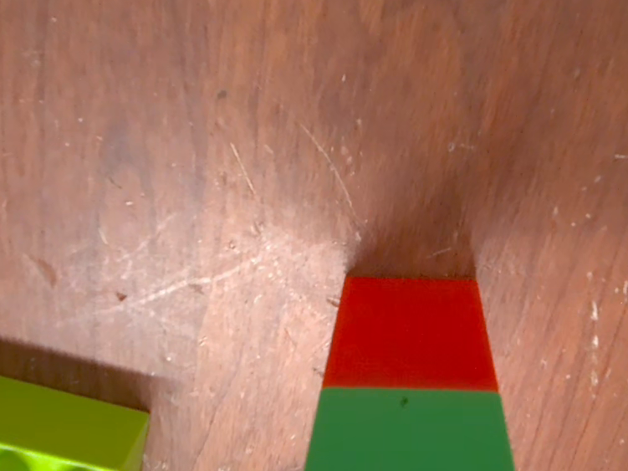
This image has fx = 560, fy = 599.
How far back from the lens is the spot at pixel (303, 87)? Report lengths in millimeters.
121mm
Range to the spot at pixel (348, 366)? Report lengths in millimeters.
104mm
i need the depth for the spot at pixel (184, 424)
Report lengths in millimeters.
160mm
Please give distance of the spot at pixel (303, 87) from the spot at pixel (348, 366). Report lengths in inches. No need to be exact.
2in
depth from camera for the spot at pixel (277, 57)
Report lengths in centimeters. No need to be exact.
12cm
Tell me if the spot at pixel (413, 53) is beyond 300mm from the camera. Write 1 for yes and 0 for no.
0
